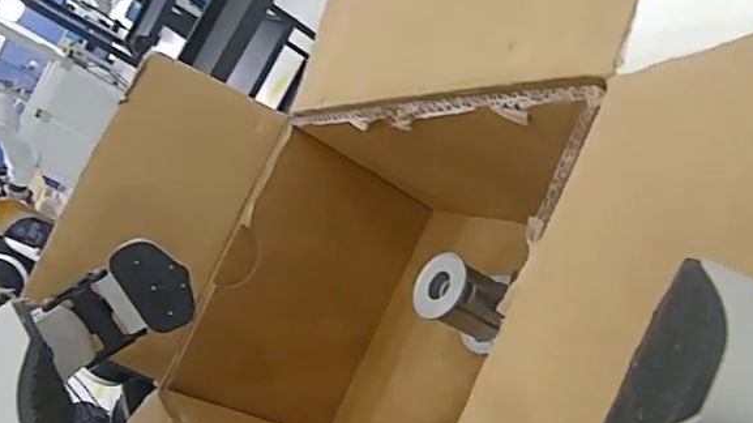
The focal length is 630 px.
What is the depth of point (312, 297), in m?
0.521
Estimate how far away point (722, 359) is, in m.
0.081
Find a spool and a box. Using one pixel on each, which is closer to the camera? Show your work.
Spool: at (443, 291), depth ≈ 40.5 cm
Box: at (732, 182), depth ≈ 14.5 cm
Compare the depths: 14.5 < 40.5
Answer: box
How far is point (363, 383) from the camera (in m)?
0.532
